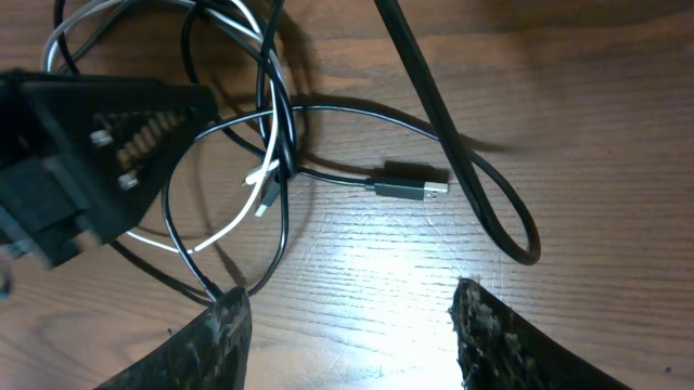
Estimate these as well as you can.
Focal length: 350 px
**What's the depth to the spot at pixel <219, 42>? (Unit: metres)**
0.22

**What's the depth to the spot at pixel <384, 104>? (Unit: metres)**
0.19

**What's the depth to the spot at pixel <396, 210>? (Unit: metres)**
0.21

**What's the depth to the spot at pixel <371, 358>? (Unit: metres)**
0.24

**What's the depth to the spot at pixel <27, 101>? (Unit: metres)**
0.12

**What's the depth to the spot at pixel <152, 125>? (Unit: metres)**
0.16

